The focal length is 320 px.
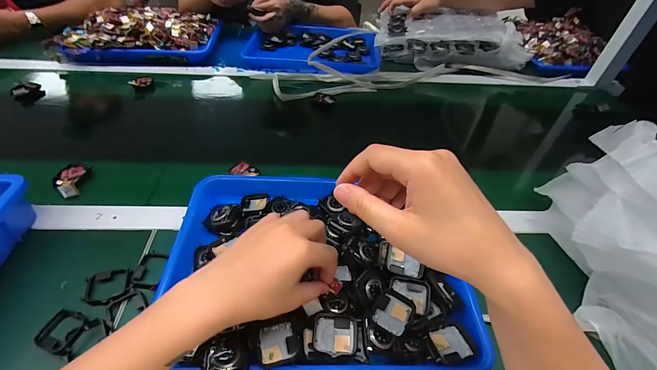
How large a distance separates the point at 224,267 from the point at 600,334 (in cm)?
38.0

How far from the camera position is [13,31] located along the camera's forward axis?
0.805 meters

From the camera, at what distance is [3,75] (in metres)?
0.925

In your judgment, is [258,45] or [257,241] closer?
[257,241]

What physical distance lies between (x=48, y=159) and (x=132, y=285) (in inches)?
54.99

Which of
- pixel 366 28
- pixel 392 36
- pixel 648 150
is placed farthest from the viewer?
pixel 366 28

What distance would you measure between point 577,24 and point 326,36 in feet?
2.138

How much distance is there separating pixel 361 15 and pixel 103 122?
1211 millimetres

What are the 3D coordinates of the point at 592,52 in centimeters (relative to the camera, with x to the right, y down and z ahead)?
(62.8, -31.5, 76.7)

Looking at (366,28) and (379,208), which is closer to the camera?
(379,208)

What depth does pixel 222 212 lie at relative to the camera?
0.404 m

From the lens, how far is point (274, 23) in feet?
2.774

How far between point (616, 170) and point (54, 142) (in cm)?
176.6

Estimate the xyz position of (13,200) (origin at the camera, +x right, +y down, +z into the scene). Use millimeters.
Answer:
(-368, 18, 377)

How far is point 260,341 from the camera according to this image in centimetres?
29.4

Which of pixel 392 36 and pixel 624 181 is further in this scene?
pixel 392 36

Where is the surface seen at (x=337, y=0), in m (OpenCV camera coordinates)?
(0.029, -0.581, 1.015)

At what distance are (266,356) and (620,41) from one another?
934 millimetres

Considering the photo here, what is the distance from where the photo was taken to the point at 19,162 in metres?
1.278

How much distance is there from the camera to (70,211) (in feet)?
1.415

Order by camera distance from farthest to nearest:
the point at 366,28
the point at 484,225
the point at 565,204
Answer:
the point at 366,28 > the point at 565,204 > the point at 484,225

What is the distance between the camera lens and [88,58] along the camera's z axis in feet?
2.396

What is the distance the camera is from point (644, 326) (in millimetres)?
312
